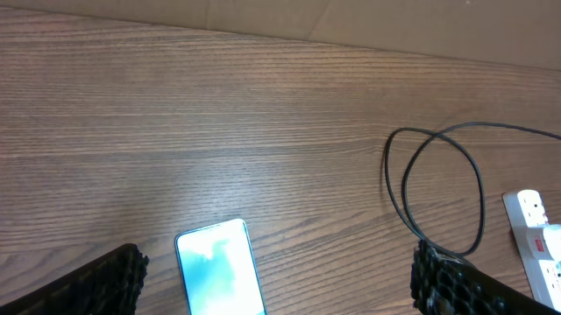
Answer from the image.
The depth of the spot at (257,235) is 32.9 centimetres.
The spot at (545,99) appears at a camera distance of 59.6 centimetres.
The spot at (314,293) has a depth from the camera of 33.3 centimetres.
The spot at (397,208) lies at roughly 39.5 centimetres from the camera.
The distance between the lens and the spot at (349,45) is 44.8 centimetres.
